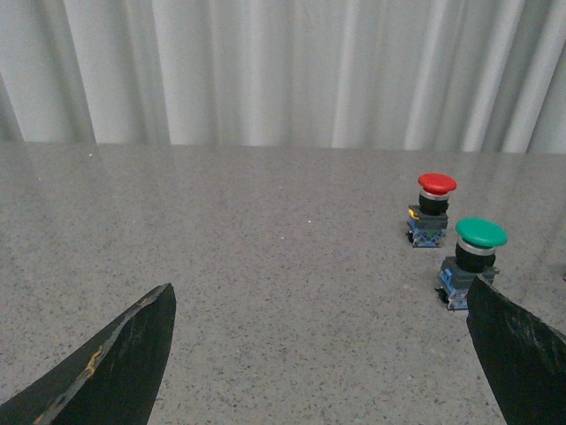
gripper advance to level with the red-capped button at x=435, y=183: 9.8 inches
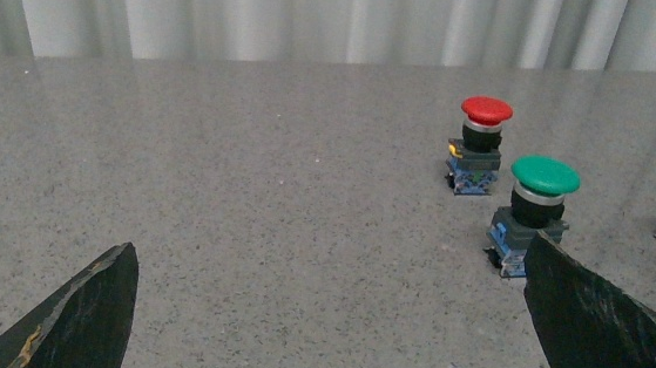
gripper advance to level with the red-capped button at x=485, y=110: 9.8 inches
